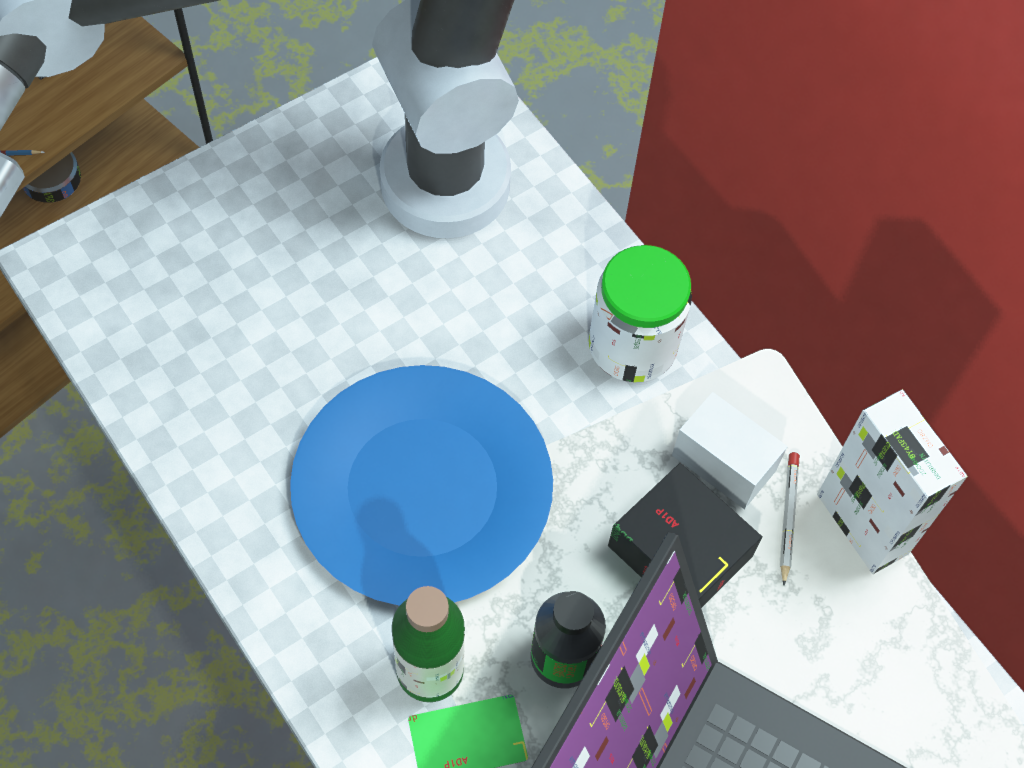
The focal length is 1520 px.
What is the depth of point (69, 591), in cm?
219.9
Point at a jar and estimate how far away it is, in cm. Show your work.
Pixel: (640, 313)
Endpoints: (594, 302), (684, 324)
Size in pixels = √((684 - 594)² + (324 - 302)²) = 93 px
Actual size ≈ 7.7 cm
Depth = focal length × actual size / size in pixels = 1520 × 7.7 / 93 = 125.8 cm
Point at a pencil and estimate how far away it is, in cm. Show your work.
Pixel: (789, 515)
Endpoints: (783, 585), (794, 452)
Size in pixels = √((794 - 783)² + (585 - 452)²) = 133 px
Actual size ≈ 11.8 cm
Depth = focal length × actual size / size in pixels = 1520 × 11.8 / 133 = 134.9 cm
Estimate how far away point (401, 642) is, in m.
1.110
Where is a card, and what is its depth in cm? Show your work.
Pixel: (469, 735)
Endpoints: (414, 749), (520, 727)
Size in pixels = √((520 - 414)² + (749 - 727)²) = 108 px
Actual size ≈ 8.5 cm
Depth = focal length × actual size / size in pixels = 1520 × 8.5 / 108 = 119.6 cm
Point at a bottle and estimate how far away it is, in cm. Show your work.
Pixel: (428, 645)
Endpoints: (393, 644), (464, 644)
Size in pixels = 464 - 393 = 71 px
Actual size ≈ 5.2 cm
Depth = focal length × actual size / size in pixels = 1520 × 5.2 / 71 = 111.3 cm
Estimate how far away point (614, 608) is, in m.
1.249
